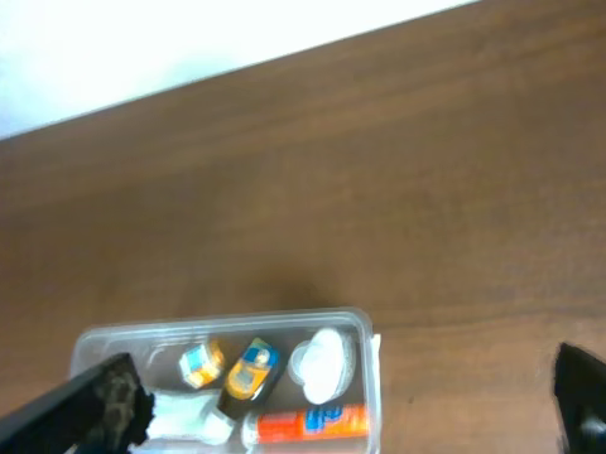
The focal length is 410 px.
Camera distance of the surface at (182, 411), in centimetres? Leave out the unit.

45.6

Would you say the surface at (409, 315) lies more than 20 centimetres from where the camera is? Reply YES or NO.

YES.

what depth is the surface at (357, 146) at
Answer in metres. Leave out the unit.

0.524

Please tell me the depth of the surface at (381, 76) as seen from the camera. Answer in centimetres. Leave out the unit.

54.5

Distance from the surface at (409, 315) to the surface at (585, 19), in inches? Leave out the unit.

16.6

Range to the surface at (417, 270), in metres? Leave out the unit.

0.454

